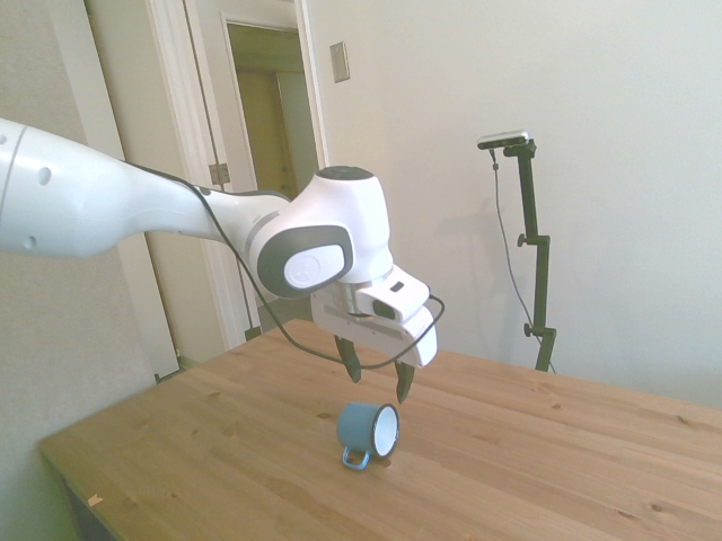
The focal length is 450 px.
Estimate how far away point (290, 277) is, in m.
0.487
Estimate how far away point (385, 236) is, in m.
0.541
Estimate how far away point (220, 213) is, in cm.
54.9
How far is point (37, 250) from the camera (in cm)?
37.3
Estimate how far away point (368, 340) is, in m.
0.626
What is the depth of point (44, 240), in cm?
36.5
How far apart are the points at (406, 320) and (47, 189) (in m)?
0.377
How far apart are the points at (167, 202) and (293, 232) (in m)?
0.150
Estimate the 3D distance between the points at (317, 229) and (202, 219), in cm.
15.2
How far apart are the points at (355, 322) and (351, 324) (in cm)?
1.0
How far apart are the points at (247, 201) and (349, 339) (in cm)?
25.3
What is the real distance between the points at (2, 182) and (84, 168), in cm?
5.5
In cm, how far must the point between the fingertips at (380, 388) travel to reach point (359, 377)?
4.1
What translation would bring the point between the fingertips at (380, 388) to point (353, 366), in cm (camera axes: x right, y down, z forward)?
-4.2, -3.3, 0.2
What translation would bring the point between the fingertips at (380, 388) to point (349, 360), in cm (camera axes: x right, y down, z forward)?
-4.9, -4.4, -0.3
